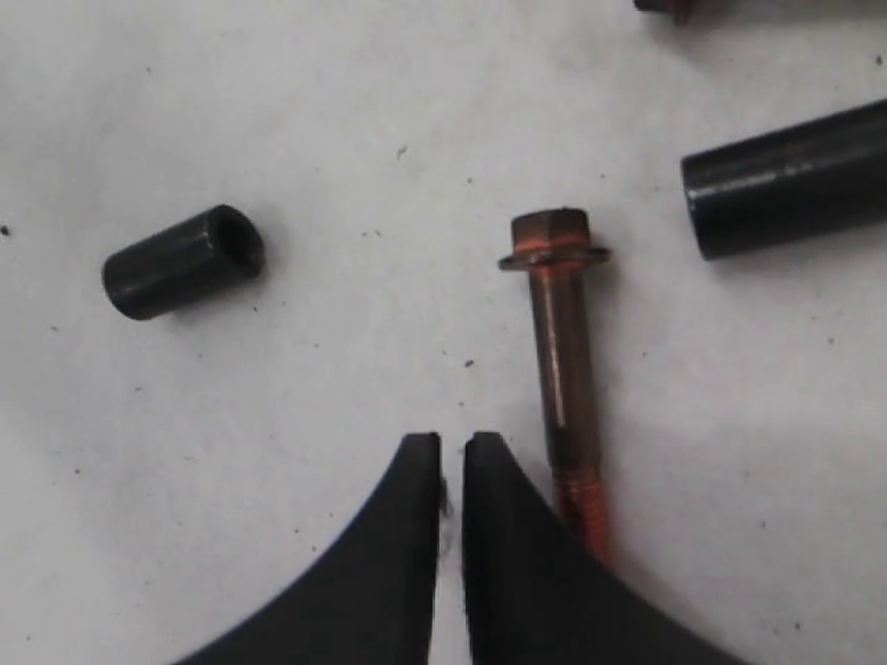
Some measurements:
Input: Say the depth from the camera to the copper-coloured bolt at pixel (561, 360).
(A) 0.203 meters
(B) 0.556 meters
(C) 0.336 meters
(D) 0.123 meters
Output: (D) 0.123 meters
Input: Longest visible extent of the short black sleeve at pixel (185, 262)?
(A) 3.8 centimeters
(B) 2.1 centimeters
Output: (A) 3.8 centimeters
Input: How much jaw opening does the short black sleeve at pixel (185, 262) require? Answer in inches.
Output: 0.7 inches.
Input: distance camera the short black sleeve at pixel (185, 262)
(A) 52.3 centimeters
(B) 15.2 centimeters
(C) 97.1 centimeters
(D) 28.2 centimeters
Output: (B) 15.2 centimeters
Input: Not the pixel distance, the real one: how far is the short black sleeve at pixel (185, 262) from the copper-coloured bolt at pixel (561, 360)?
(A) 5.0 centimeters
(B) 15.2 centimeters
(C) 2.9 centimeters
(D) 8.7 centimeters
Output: (D) 8.7 centimeters
